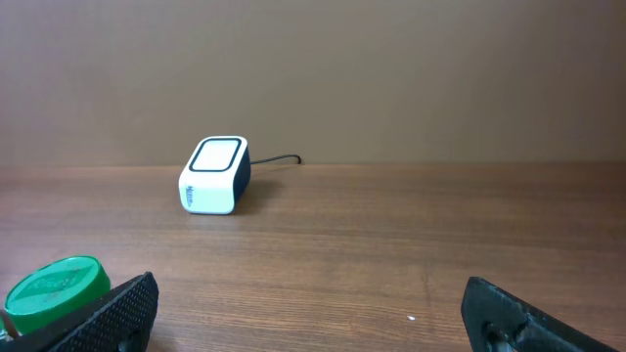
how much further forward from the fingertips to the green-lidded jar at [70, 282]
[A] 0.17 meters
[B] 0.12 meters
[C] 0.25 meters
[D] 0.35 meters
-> B
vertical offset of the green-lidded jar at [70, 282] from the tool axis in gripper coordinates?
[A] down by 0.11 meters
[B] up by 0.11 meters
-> A
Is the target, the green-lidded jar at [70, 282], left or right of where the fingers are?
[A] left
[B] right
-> A
